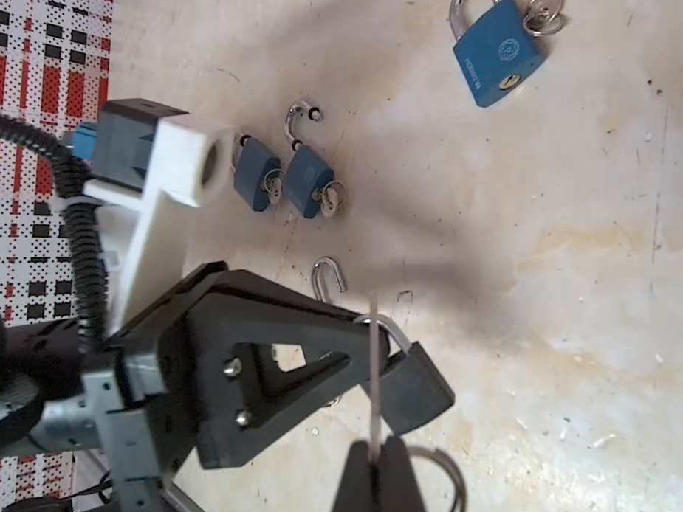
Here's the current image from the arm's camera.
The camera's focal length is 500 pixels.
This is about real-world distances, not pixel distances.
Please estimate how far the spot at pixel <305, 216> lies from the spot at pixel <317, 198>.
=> 1.5 cm
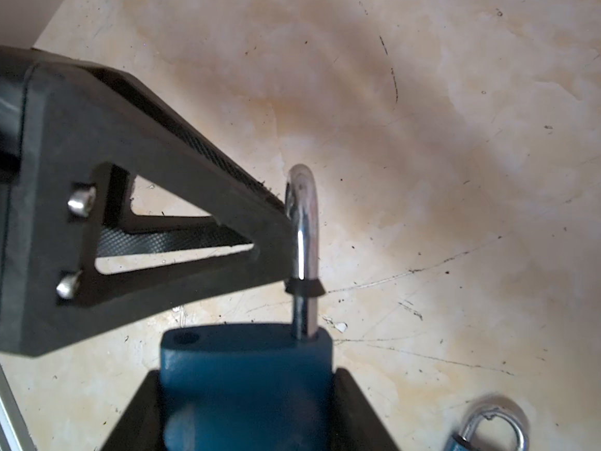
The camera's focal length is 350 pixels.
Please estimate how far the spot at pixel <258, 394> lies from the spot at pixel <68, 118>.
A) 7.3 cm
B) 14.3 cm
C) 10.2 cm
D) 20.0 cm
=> A
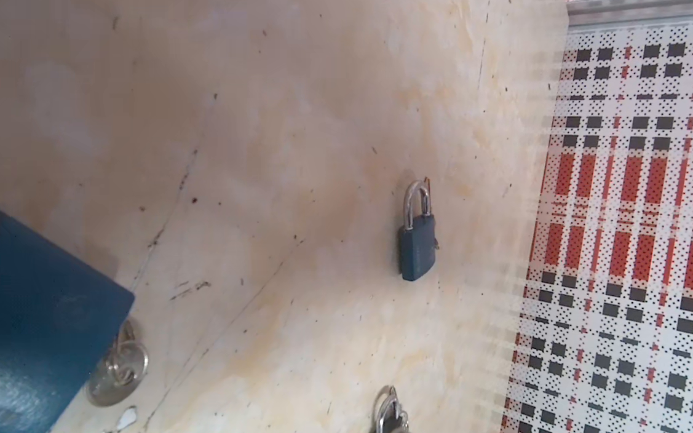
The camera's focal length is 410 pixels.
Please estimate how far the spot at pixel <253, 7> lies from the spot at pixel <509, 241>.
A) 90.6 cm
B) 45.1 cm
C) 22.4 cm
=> B
